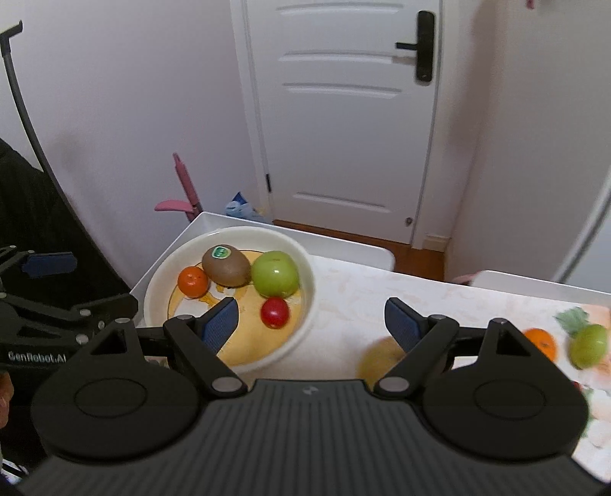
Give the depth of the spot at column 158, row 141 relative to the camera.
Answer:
788 millimetres
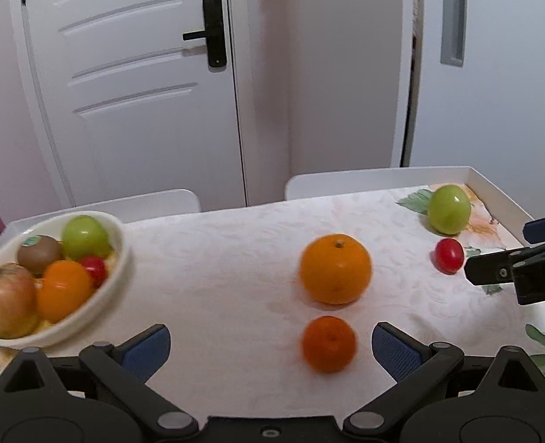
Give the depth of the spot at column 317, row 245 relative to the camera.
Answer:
256 millimetres
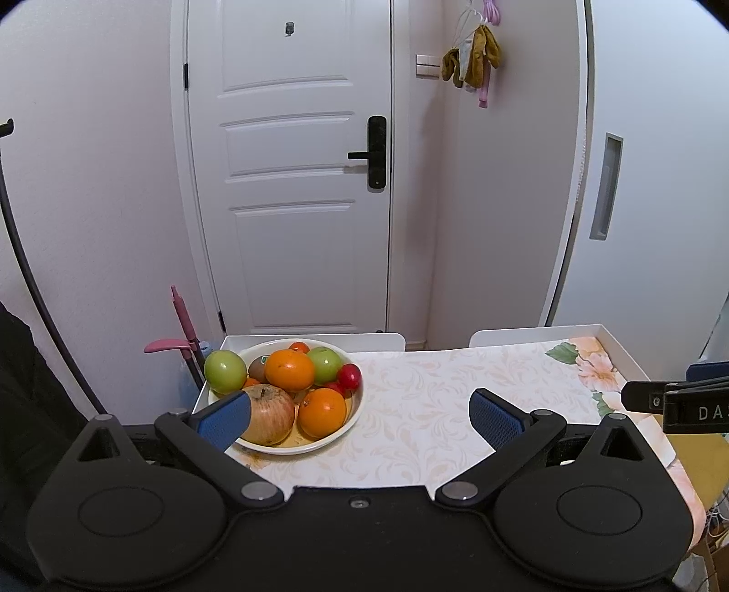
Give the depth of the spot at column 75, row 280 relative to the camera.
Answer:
597 millimetres
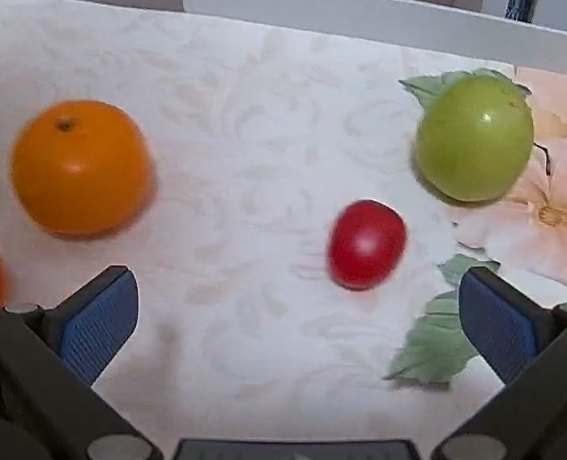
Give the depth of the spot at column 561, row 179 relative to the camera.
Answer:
272 millimetres
